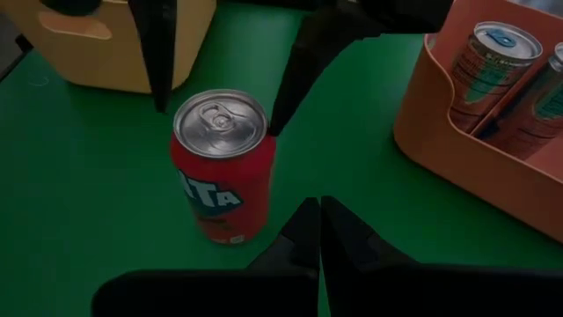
need distance the spot at [430, 44] to the spot at [256, 48]
[1] 11.4 centimetres [2] 16.3 centimetres [3] 8.0 centimetres [4] 23.2 centimetres
=> [4] 23.2 centimetres
The spot at [256, 48] and the spot at [52, 149]: which one is nearer to the camera?
[1] the spot at [52, 149] [2] the spot at [256, 48]
=> [1] the spot at [52, 149]
how far away is the spot at [158, 155] from the camera in this shot
[1] 20.7 centimetres [2] 29.4 centimetres
=> [2] 29.4 centimetres
i need the depth for the spot at [478, 214]
[1] 205.6 centimetres [2] 55.2 centimetres [3] 28.6 centimetres [4] 106.5 centimetres
=> [3] 28.6 centimetres
How much distance separates the camera from the spot at [97, 91]?
[1] 268.4 centimetres [2] 67.6 centimetres [3] 33.9 centimetres [4] 134.7 centimetres
=> [3] 33.9 centimetres
Which one is less deep in the scene, the spot at [430, 44] or the spot at [76, 279]?
[1] the spot at [430, 44] [2] the spot at [76, 279]
=> [2] the spot at [76, 279]
